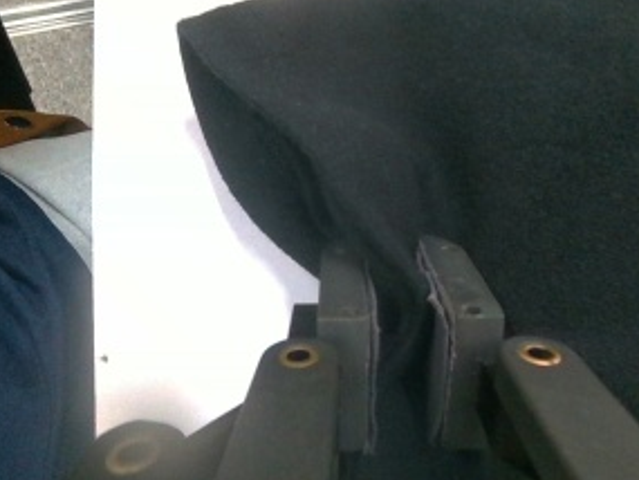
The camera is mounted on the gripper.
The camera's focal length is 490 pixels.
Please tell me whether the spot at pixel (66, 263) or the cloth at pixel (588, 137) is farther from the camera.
From the camera's viewpoint, the farther of the spot at pixel (66, 263) and the cloth at pixel (588, 137) is the spot at pixel (66, 263).
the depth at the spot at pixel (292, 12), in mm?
The camera sees the spot at pixel (292, 12) at a depth of 129 millimetres.
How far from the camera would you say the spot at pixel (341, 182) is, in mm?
The distance between the lens and the spot at pixel (341, 182) is 105 millimetres.
